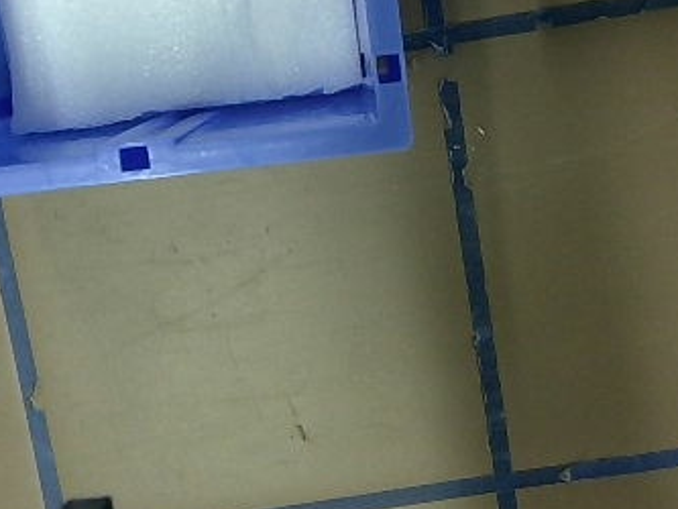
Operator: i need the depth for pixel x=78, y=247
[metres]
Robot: Somewhere near 0.488 metres.
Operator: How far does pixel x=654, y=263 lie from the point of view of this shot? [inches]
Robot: 19.3 inches, roughly.
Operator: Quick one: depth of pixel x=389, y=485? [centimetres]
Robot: The camera is 51.6 centimetres from pixel x=389, y=485.
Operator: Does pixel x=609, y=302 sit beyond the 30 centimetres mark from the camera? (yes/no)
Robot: yes
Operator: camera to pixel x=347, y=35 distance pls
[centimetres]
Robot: The depth is 43.4 centimetres.
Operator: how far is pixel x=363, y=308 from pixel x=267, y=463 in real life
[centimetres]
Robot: About 9.9 centimetres.
